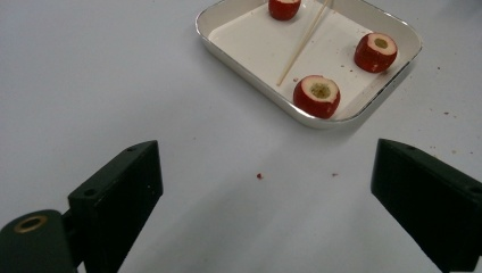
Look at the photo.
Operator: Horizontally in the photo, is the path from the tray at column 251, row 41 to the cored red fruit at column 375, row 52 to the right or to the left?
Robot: Right
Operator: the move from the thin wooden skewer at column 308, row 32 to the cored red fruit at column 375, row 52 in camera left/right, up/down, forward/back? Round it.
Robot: Right 0.04 meters, then down 0.03 meters, then back 0.04 meters
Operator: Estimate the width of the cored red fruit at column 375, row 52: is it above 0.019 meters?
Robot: Yes
